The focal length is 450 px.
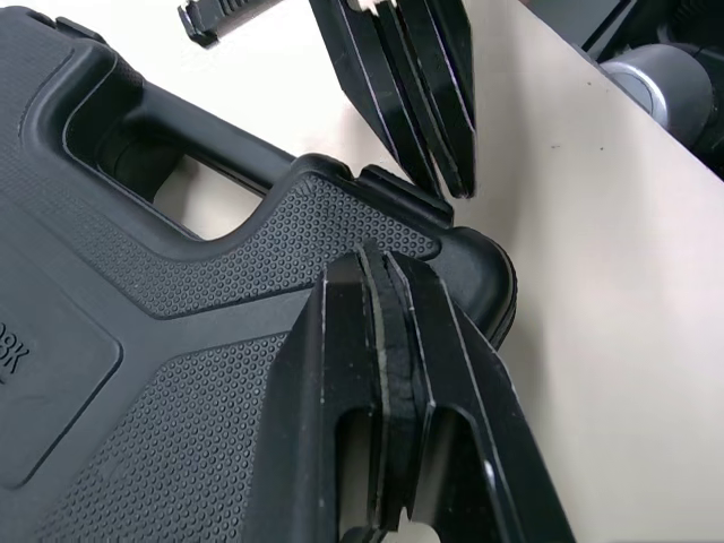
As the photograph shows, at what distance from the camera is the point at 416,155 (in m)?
0.13

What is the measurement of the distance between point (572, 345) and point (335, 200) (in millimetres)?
86

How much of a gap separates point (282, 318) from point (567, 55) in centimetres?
16.4

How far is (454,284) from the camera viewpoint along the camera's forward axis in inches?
4.26

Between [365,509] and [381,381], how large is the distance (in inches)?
0.71

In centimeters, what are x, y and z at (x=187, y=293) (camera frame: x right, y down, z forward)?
(-4.7, 0.6, 11.8)

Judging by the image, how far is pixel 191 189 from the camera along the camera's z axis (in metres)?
0.20

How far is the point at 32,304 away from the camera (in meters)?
0.13

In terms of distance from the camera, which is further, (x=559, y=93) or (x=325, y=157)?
(x=559, y=93)

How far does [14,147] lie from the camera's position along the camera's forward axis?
15.1cm

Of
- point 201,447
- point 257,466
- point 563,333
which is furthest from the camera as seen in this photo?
point 563,333

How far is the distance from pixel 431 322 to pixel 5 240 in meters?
0.14

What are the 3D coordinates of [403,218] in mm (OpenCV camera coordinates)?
(10, -14, 116)

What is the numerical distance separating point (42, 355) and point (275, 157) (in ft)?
0.30

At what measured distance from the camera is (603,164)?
6.33 inches

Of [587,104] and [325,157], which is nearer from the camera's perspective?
[325,157]

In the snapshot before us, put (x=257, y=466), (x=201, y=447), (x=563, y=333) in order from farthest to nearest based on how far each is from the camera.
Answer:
(x=563, y=333)
(x=201, y=447)
(x=257, y=466)

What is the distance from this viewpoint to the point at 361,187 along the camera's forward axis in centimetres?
12.2

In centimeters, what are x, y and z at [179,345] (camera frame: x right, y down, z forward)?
(-4.7, 1.9, 11.3)

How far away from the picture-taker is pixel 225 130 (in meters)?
0.17

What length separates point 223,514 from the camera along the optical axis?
0.298 feet

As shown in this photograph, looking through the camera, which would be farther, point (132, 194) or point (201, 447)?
point (132, 194)

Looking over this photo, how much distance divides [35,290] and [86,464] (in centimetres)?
5.5
